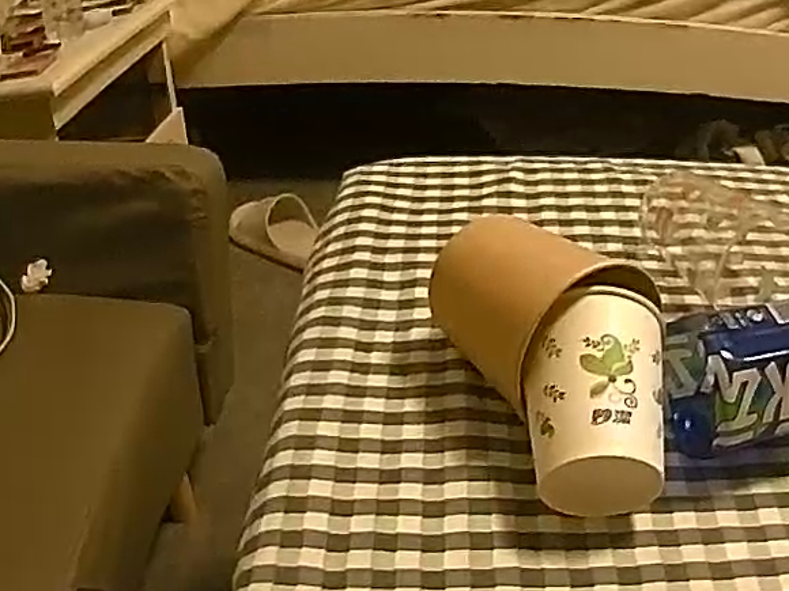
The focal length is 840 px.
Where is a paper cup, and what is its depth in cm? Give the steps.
Location: (592, 390)
Edge pixels: (593, 288), (593, 516)
Apparent size = 516 - 288 = 228 px
Physical size ≈ 9.8 cm
Distance = focal length * physical size / apparent size = 840 * 9.8 / 228 = 36.1 cm
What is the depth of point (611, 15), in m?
1.402
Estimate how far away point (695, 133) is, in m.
1.688
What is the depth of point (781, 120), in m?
1.703
